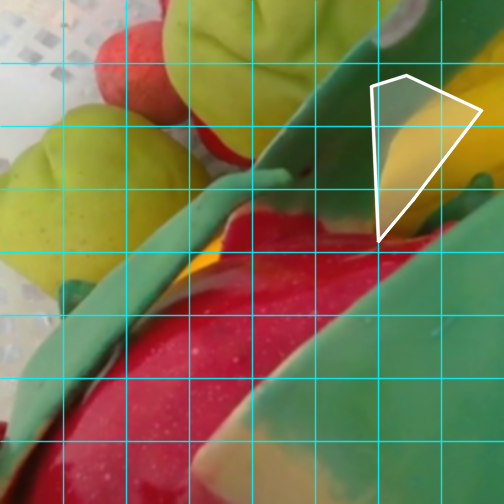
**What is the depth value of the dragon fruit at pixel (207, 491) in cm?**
6.4 cm.

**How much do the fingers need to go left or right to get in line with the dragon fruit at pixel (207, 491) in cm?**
0.9 cm to the left.

